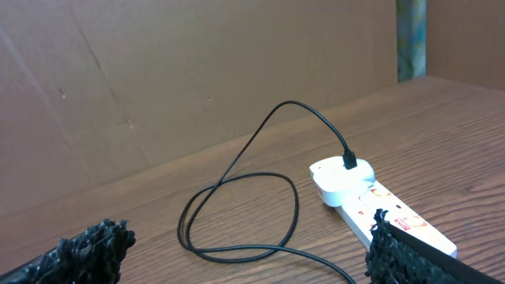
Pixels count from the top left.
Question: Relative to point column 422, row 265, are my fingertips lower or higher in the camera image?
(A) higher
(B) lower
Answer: (A)

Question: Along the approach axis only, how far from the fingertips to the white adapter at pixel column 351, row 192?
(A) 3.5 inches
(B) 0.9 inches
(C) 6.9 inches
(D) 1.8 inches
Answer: (C)

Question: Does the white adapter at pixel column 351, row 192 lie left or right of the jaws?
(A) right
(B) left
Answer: (A)

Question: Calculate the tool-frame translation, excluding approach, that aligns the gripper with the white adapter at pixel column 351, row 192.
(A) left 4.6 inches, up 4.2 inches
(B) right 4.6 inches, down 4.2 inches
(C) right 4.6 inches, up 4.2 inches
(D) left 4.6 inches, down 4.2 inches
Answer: (B)

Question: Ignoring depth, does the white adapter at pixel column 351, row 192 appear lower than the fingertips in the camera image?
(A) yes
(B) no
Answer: (B)

